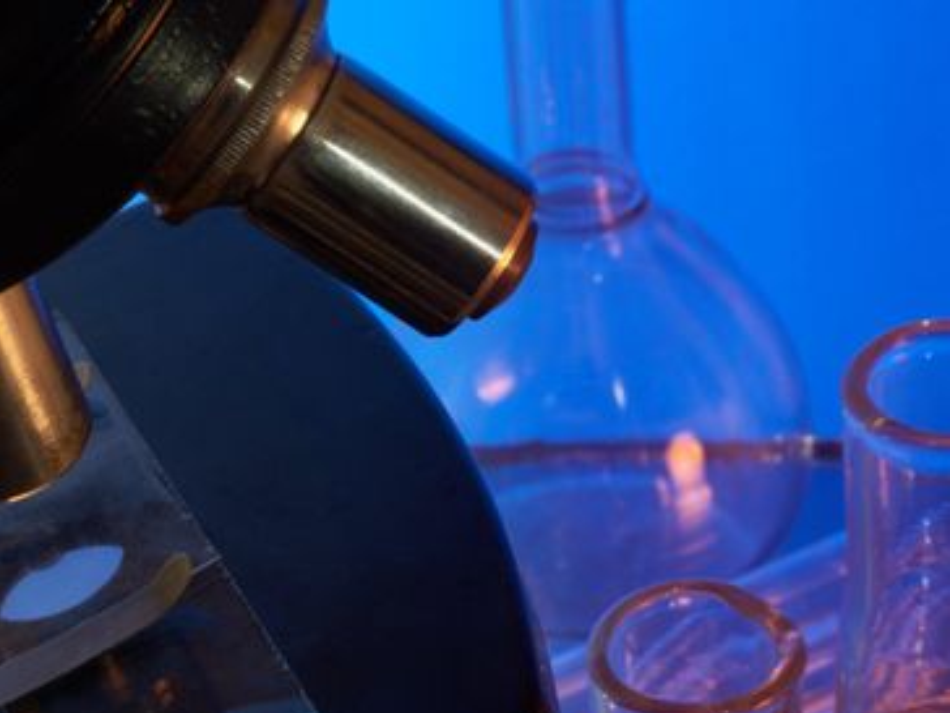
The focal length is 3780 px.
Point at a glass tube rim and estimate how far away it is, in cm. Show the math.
Position in the image: (716, 709)
Edges: (588, 654), (805, 654)
Apparent span = 805 − 588 = 217 px
Actual span ≈ 2.3 cm
Depth = focal length × actual span / apparent span = 3780 × 2.3 / 217 = 40.1 cm
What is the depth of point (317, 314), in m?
0.454
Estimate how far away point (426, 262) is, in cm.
36.9
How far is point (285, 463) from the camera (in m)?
0.435
